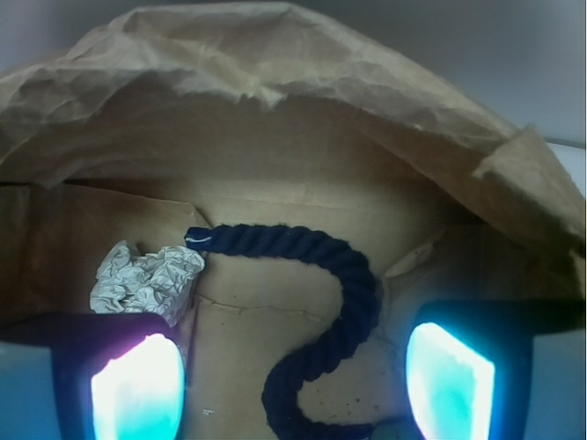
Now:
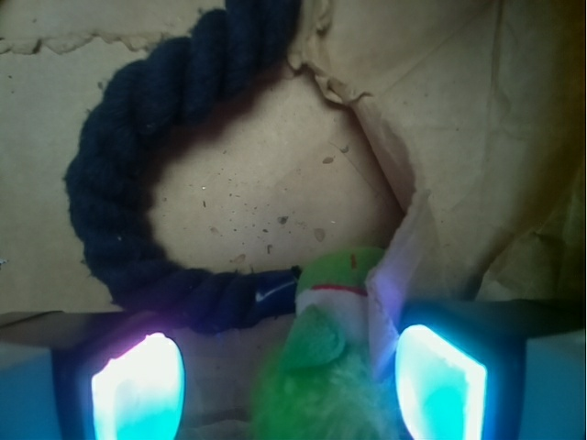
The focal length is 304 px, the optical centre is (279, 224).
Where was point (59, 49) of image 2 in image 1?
[250, 314]
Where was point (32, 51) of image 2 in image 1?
[236, 314]
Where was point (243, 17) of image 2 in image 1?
[347, 336]
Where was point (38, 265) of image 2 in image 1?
[232, 415]
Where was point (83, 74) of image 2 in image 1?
[262, 327]
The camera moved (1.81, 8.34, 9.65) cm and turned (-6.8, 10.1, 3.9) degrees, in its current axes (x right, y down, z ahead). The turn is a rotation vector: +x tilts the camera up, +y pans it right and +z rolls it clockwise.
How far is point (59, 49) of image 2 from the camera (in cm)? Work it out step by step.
Same point in image 1: (250, 314)
Lens distortion: too large to triangulate
Estimated depth ~ 7.9 cm
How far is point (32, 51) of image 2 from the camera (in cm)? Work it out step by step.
Same point in image 1: (236, 314)
Lens distortion: too large to triangulate
Estimated depth ~ 7.8 cm
